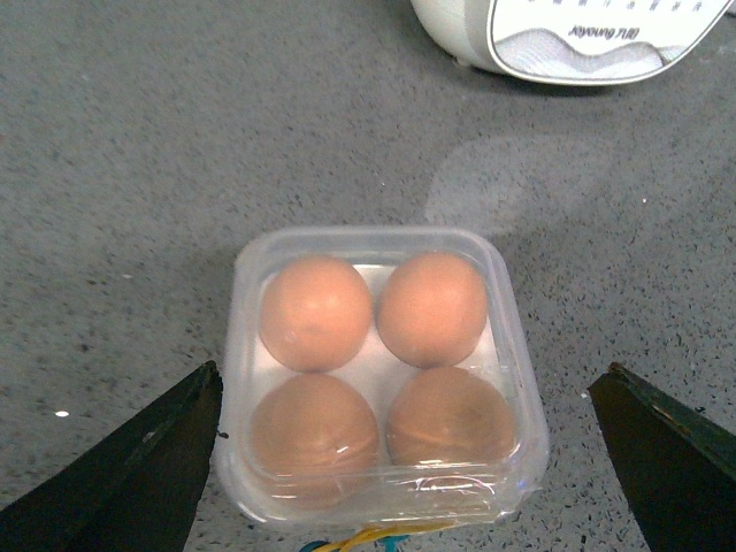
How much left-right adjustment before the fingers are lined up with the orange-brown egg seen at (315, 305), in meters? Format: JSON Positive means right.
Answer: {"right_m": -0.025}
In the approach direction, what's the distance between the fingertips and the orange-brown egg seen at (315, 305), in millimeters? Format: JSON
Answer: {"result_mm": 46}
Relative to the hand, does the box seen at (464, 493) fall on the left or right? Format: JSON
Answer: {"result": "right"}
